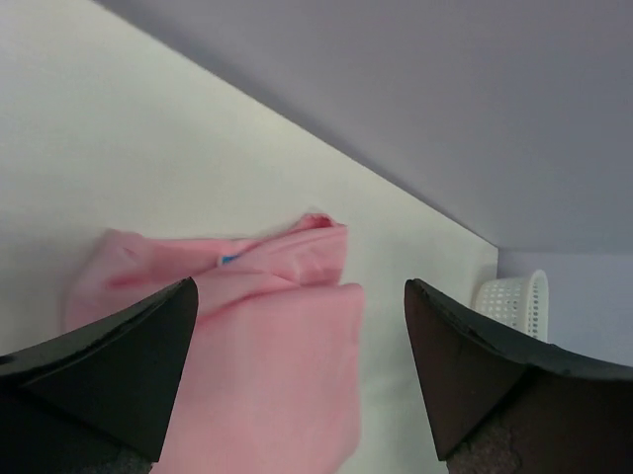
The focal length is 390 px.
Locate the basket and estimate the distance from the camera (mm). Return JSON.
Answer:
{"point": [514, 301], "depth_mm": 613}
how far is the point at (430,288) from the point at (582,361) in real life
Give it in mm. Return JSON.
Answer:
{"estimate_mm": 58}
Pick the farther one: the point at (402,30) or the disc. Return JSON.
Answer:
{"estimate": null}
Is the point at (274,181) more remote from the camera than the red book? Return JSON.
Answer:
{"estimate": null}
